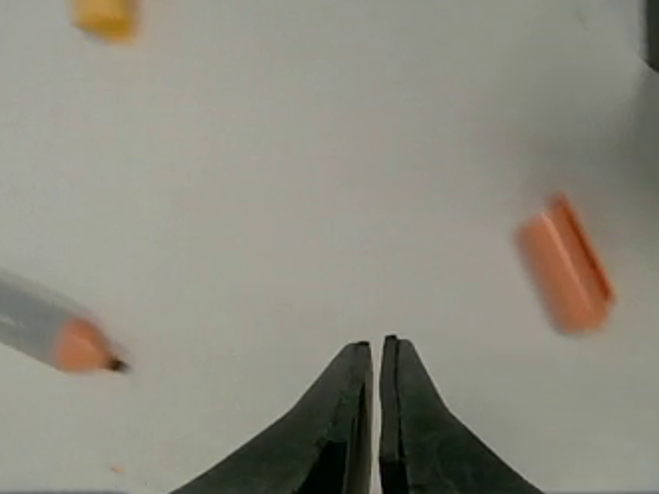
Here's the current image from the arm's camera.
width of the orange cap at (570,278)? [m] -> 0.022 m.
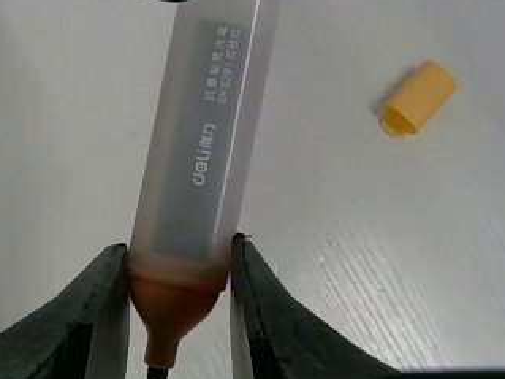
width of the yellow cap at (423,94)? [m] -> 0.023 m.
